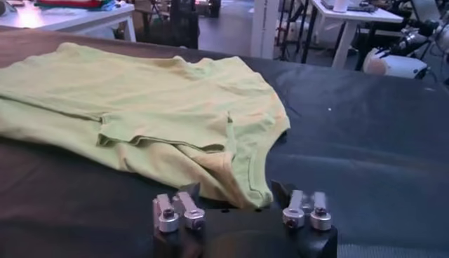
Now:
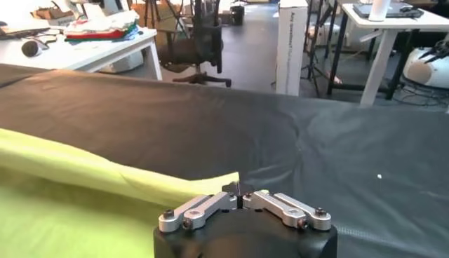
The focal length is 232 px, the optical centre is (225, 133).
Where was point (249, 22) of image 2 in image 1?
[225, 14]
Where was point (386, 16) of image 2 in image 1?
[347, 9]
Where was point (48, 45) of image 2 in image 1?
[16, 8]
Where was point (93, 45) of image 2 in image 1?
[67, 12]
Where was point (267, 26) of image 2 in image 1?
[243, 21]
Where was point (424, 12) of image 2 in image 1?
[378, 8]
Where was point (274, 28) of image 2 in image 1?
[249, 22]
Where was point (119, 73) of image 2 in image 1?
hidden
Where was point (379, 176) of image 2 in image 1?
[331, 110]
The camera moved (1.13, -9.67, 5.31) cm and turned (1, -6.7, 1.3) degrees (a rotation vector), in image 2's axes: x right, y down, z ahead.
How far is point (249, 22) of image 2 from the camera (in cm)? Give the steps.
In image 1: (225, 14)
Lens distortion: small
Without the rotation = (225, 14) rotated by (-1, 6.7, -1.3) degrees = (249, 18)
Disparity in y = 18 - 22 = -4 px, too small to triangulate
Estimated depth ~ 496.4 cm
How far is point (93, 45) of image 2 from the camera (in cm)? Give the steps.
In image 1: (67, 12)
Lens distortion: small
Without the rotation = (67, 12) rotated by (-1, 6.7, -1.3) degrees = (103, 28)
Disparity in y = 28 - 45 = -17 px
Pixels from centre = 28 - 133 = -105 px
Depth = (focal length * move down - pixels from centre * move ahead) / disparity = (232 * (-9.67) - (-105) * 5.31) / (-17) = (-2243.44 - (-557.55)) / (-17) = -1685.89 / (-17) = 99.2 cm
